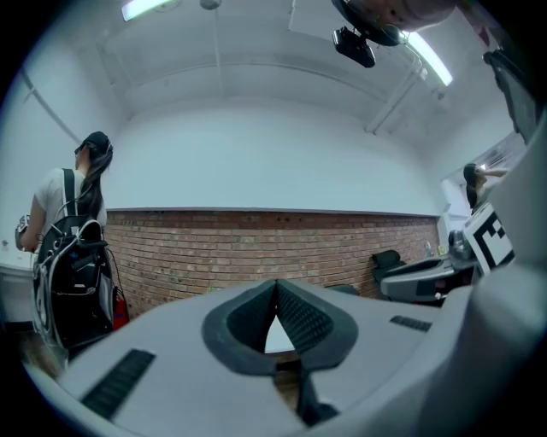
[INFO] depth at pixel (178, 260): 0.880 meters
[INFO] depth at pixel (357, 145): 1.375 meters
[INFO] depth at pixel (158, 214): 0.955 meters
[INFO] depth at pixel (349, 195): 1.114 meters
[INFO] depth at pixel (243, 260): 0.960 meters
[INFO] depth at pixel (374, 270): 0.935 meters
